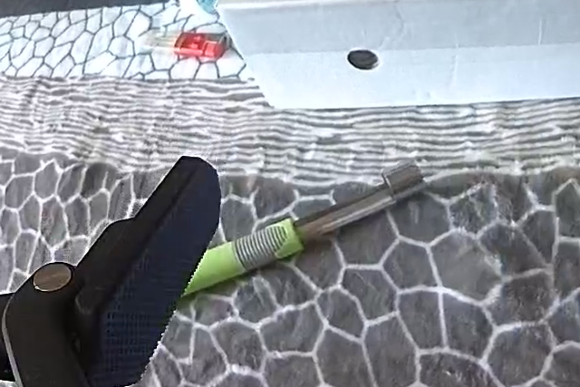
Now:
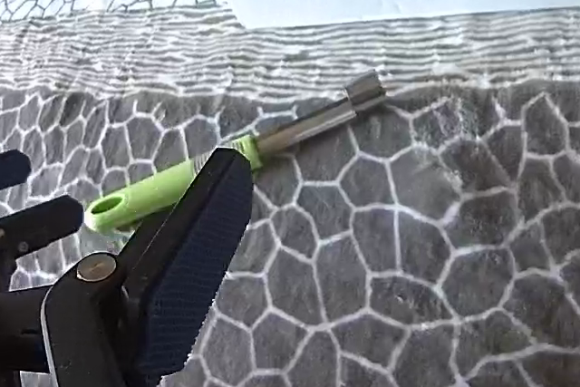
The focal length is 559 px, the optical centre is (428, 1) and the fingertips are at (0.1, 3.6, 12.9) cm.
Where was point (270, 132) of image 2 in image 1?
[309, 216]
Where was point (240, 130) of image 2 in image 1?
[277, 213]
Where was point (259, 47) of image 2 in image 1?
[290, 128]
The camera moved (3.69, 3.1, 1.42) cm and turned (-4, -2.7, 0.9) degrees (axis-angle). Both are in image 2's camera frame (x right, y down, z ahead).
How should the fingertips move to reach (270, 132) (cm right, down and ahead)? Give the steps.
In image 1: (309, 216)
Lens distortion: large, but it has little effect on this depth
With the camera's turn undone = (309, 216) rotated by (4, 2.7, -0.9) degrees = (342, 172)
Disparity in x = 342 - 270 = 72 px
Pixels from centre = 342 - 428 = -86 px
Depth = (focal length * move right - pixels from centre * move ahead) / disparity = (559 * 3.69 - (-86) * 1.42) / 72 = (2062.71 - (-122.12)) / 72 = 2184.83 / 72 = 30.3 cm
Right of the camera ≈ -9.0 cm
Down from the camera ≈ 7.4 cm
Offset = (right, down, depth) - fingertips = (-9.0, 7.4, 30.3) - (0.1, 3.6, 12.9) = (-9.1, 3.8, 17.4) cm
Between the fingers? no
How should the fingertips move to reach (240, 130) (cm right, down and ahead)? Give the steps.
In image 1: (277, 213)
Lens distortion: large, but it has little effect on this depth
With the camera's turn undone = (277, 213) rotated by (4, 2.7, -0.9) degrees = (311, 169)
Disparity in x = 311 - 240 = 71 px
Pixels from centre = 311 - 428 = -117 px
Depth = (focal length * move right - pixels from centre * move ahead) / disparity = (559 * 3.69 - (-117) * 1.42) / 71 = (2062.71 - (-166.14)) / 71 = 2228.85 / 71 = 31.4 cm
Right of the camera ≈ -11.2 cm
Down from the camera ≈ 7.7 cm
Offset = (right, down, depth) - fingertips = (-11.2, 7.7, 31.4) - (0.1, 3.6, 12.9) = (-11.3, 4.1, 18.5) cm
Between the fingers? no
